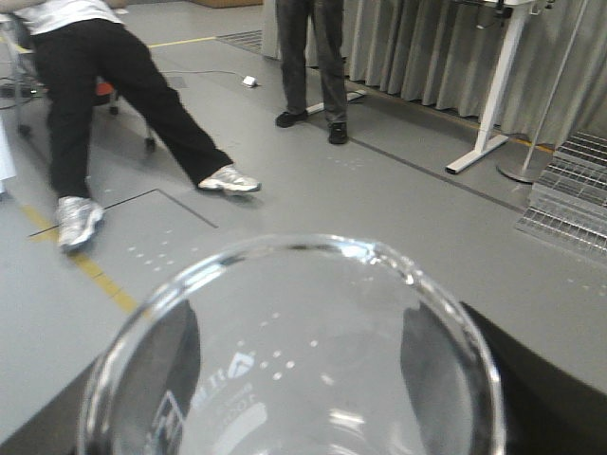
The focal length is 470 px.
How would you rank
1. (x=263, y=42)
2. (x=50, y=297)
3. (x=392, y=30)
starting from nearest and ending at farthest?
(x=50, y=297) → (x=392, y=30) → (x=263, y=42)

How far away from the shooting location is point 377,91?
134.87 inches

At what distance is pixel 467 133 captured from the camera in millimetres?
2894

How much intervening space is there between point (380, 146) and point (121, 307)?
1.685 meters

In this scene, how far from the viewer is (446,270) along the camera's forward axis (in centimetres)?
175.0

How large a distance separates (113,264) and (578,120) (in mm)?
2517

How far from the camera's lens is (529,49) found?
104.62 inches

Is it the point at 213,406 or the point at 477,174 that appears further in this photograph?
the point at 477,174

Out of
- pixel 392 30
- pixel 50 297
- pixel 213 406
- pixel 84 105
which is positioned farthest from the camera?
pixel 392 30

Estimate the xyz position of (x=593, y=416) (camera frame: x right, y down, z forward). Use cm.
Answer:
(4.4, 3.1, 7.0)

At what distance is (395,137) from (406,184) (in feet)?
1.842

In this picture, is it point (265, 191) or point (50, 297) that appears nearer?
point (50, 297)

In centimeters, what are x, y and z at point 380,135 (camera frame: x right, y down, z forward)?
(47.1, -45.7, 279.6)

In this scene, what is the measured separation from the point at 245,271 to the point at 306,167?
2.289m

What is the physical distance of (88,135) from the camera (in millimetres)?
1918

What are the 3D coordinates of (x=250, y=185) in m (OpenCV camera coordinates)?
(-0.216, -0.112, 1.994)

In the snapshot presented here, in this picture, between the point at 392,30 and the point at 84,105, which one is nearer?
the point at 84,105

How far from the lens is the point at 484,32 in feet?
9.057

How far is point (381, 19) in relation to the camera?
3214 mm

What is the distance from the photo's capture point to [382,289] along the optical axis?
0.105m

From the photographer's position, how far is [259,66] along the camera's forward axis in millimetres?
3812

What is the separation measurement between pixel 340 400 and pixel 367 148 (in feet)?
8.452

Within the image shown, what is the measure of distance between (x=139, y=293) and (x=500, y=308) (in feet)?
3.948
